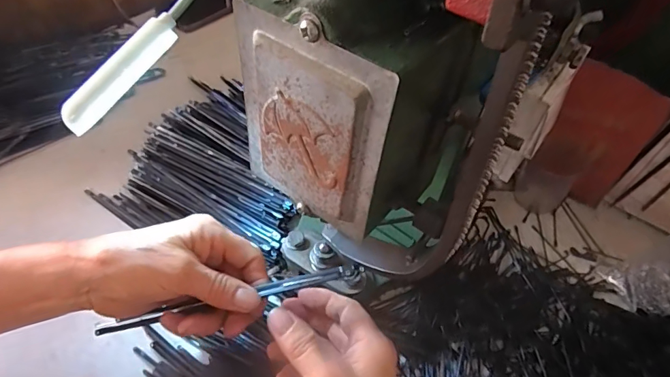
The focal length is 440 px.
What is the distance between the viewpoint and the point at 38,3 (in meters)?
0.558

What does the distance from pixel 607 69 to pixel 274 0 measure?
0.346 meters

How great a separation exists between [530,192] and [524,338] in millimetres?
172

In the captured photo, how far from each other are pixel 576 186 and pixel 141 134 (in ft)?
1.569

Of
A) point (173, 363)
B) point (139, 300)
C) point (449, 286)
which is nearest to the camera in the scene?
point (139, 300)

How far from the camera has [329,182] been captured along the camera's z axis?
0.766 ft

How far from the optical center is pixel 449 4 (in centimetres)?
13.8

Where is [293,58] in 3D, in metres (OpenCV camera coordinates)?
(-0.018, -0.058, 0.196)

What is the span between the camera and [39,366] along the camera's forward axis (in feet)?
1.103

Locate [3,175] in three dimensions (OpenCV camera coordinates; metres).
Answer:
(-0.347, -0.013, 0.458)

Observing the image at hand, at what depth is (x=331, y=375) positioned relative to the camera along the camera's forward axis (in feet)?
0.818

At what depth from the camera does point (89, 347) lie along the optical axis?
353 millimetres

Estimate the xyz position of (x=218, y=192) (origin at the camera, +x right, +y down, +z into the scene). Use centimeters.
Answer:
(-11.7, 0.4, 44.1)

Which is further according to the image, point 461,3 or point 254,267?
point 254,267

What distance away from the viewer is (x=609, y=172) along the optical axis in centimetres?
45.1

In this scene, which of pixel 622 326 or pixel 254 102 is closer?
pixel 254 102

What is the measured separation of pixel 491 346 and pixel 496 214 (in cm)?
14.9

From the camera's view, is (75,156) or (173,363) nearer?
(173,363)

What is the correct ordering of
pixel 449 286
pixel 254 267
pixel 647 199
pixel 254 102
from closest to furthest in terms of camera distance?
pixel 254 102
pixel 254 267
pixel 449 286
pixel 647 199

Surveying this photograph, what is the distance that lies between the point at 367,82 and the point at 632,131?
0.371 m

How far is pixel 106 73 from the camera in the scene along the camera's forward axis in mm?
256

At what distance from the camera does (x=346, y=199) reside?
0.237m

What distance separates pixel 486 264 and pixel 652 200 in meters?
0.186
